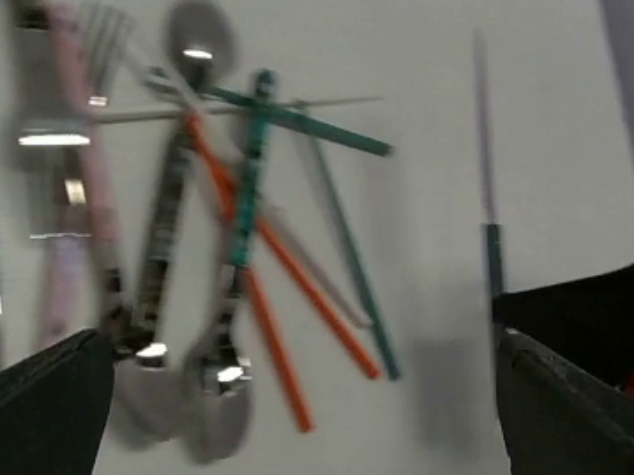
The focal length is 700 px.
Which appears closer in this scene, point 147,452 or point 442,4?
point 147,452

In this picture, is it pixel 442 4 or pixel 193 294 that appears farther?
pixel 442 4

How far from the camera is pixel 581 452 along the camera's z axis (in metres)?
0.096

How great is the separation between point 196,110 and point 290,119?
0.071 m

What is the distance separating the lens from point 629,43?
0.839m

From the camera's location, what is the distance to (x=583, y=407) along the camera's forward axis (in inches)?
3.84

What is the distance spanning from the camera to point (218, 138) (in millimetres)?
396

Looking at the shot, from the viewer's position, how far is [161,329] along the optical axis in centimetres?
34.7

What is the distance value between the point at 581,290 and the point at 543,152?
0.949ft

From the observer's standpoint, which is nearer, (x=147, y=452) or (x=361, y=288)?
(x=147, y=452)

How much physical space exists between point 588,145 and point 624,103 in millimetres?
182

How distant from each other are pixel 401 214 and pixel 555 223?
0.213m

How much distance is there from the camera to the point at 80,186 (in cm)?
32.4

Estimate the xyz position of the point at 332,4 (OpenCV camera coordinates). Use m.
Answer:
(0.011, -0.161, 0.487)

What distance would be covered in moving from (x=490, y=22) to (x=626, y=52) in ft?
1.025

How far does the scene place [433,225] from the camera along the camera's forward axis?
1.673 feet

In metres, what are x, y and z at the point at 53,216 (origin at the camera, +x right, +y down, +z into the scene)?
(-0.119, -0.009, 0.316)

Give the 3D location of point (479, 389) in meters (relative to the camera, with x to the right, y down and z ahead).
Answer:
(0.120, 0.112, 0.507)

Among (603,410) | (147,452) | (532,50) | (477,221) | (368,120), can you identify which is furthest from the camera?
(532,50)

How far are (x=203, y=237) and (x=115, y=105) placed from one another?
0.081 metres

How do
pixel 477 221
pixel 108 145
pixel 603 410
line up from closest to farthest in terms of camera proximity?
1. pixel 603 410
2. pixel 108 145
3. pixel 477 221

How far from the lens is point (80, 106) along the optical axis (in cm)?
32.8

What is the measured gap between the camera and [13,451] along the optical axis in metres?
0.103
